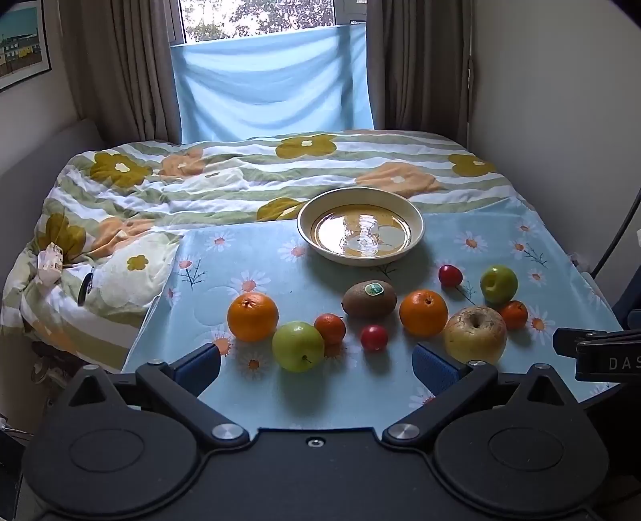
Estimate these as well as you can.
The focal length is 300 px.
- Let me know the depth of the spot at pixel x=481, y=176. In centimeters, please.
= 96.8
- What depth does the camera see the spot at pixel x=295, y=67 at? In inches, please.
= 53.8
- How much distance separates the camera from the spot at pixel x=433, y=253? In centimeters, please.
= 44.4
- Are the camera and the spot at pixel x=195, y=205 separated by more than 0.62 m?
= yes
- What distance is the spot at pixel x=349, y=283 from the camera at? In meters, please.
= 0.412
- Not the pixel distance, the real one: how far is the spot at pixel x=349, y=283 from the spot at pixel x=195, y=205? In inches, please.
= 31.0
